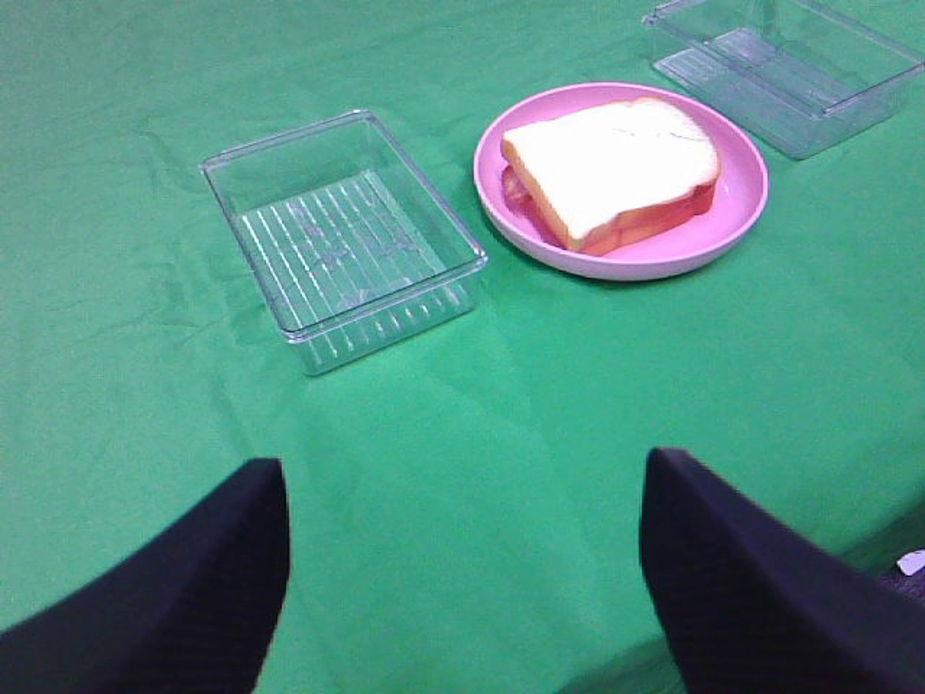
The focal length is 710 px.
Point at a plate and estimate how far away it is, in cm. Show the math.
Pixel: (682, 249)
Edge pixels: (474, 181), (768, 181)
Span in the image = 768 − 474 = 294 px
True span ≈ 20.8 cm
Depth = focal length × true span / span in the image = 710 × 20.8 / 294 = 50.2 cm
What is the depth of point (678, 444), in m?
0.407
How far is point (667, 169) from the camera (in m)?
0.520
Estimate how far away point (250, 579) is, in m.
0.101
